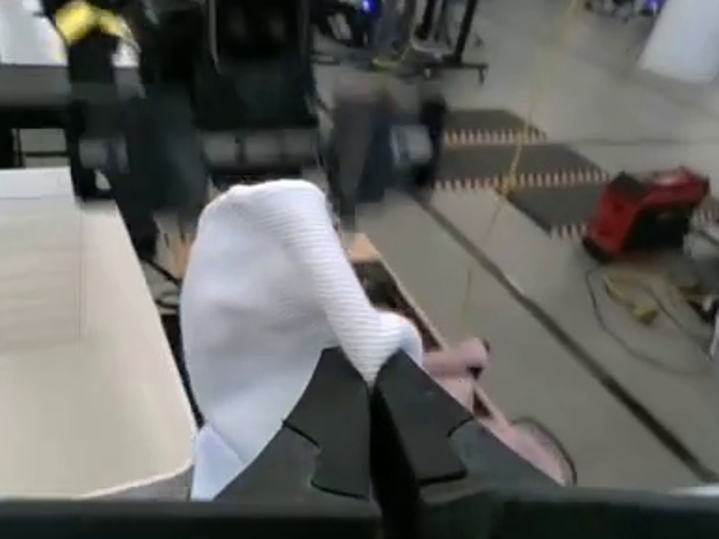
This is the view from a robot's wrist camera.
dist the surface at (606, 424) to the sock at (266, 308)?
[A] 2.1 metres [B] 1.0 metres
Answer:
[A] 2.1 metres
Estimate the camera's range to the sock at (266, 308).
[A] 0.2 metres [B] 0.1 metres
Answer:
[B] 0.1 metres
Say which is nearer to the lens: the surface at (337, 267) or the surface at (236, 28).
[A] the surface at (337, 267) [B] the surface at (236, 28)
Answer:
[A] the surface at (337, 267)
